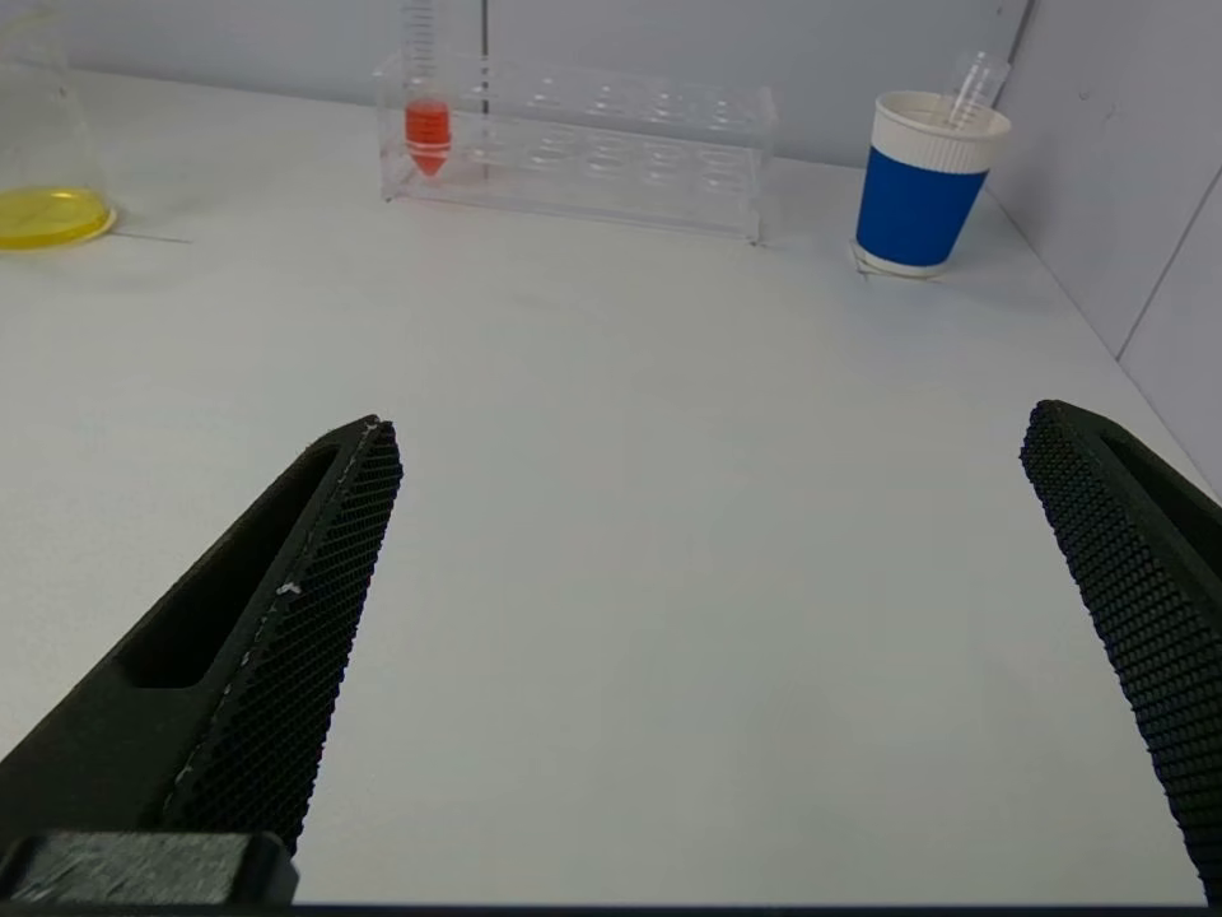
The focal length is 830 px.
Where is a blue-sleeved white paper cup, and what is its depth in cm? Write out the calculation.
Location: (927, 157)
Edges: (918, 275), (941, 127)
Apparent span = √((941 - 918)² + (275 - 127)²) = 150 px
True span ≈ 8.7 cm
Distance = focal length × true span / apparent span = 830 × 8.7 / 150 = 48.1 cm
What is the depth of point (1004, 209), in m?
0.620
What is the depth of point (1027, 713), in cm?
26.1
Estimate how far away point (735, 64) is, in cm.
63.5
